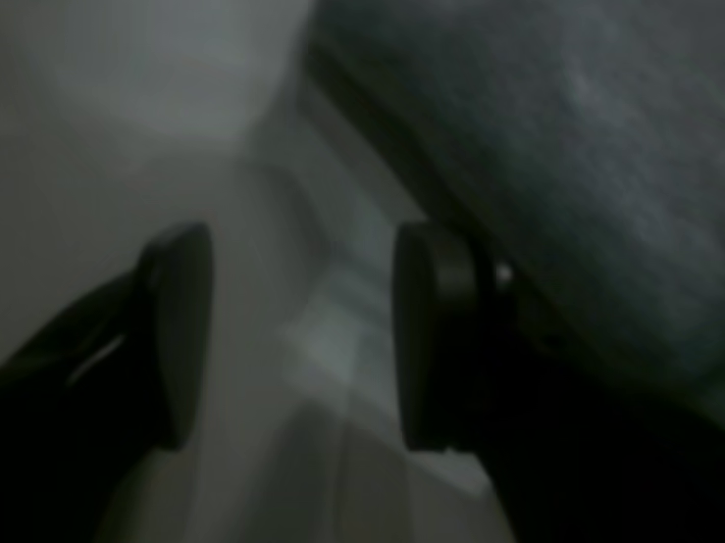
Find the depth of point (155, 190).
118 mm.
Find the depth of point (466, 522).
132 mm.
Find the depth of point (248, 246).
123 mm.
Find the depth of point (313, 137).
130 mm.
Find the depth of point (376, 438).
127 mm.
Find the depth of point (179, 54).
122 mm.
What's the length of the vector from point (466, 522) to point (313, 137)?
102 mm.
